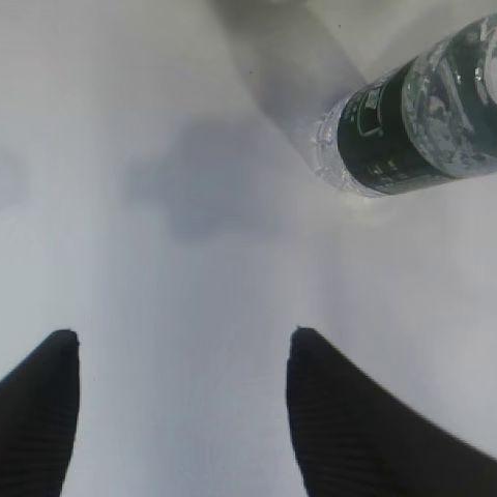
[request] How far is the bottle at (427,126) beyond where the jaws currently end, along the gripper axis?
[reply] 92 millimeters
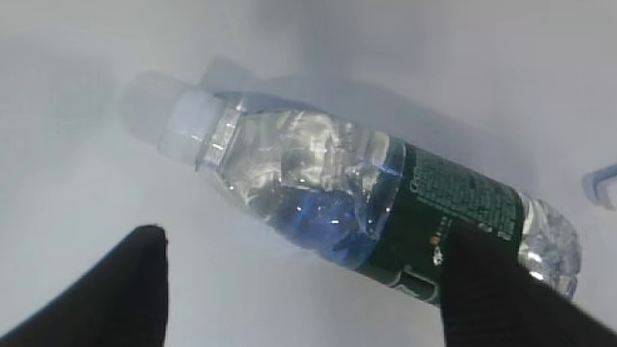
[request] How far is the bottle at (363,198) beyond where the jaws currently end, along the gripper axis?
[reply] 114 millimeters
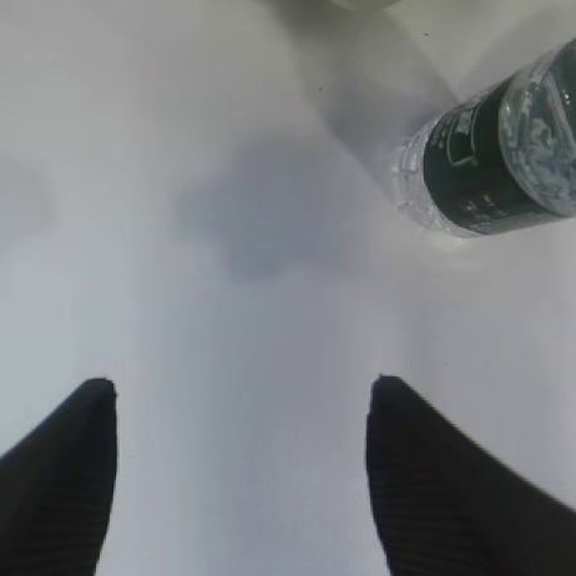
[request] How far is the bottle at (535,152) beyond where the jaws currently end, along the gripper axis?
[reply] 90 millimeters
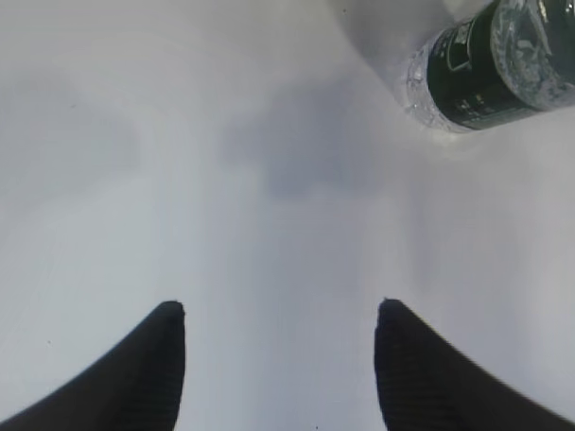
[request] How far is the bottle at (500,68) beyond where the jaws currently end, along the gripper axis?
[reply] 95 millimeters
